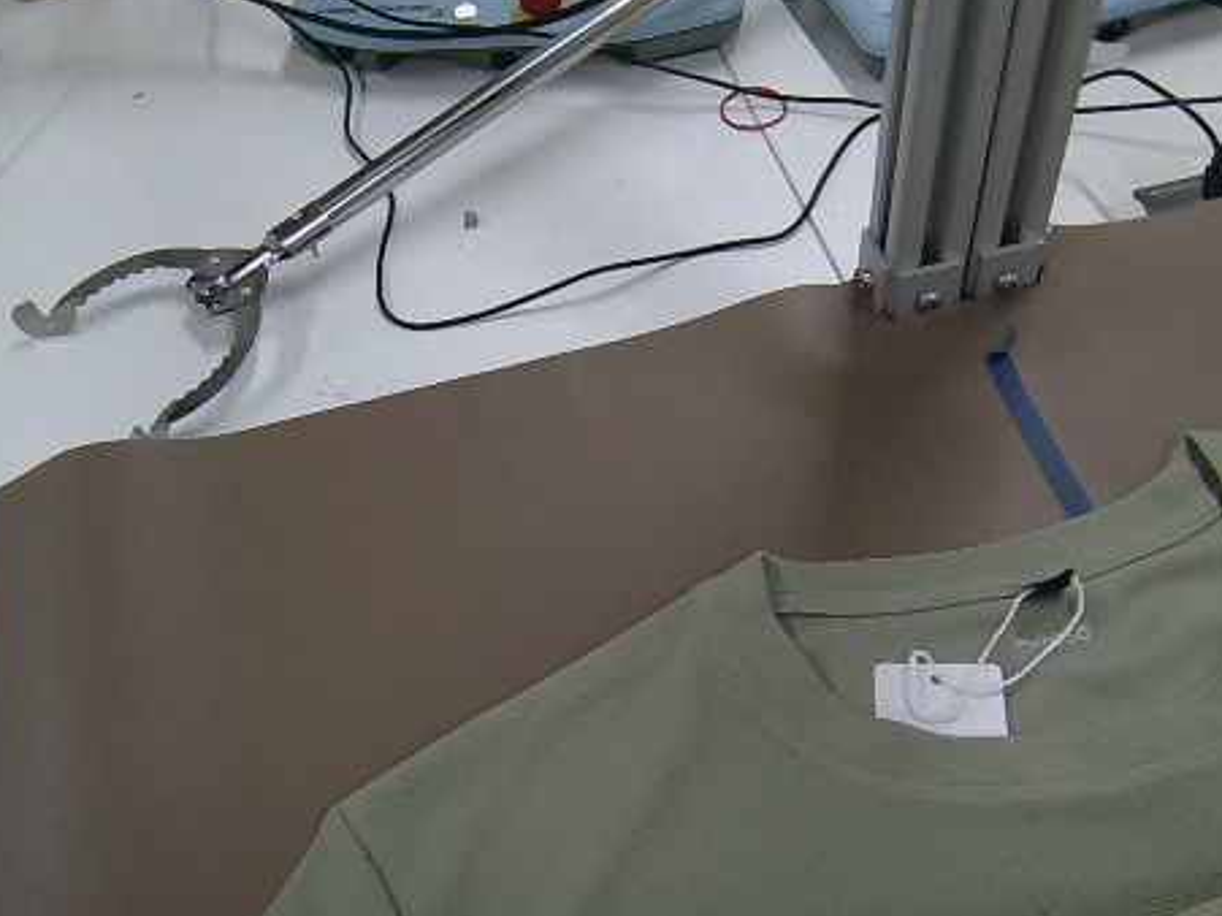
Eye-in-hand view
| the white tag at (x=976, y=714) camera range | 402 mm |
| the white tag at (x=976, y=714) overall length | 40 mm |
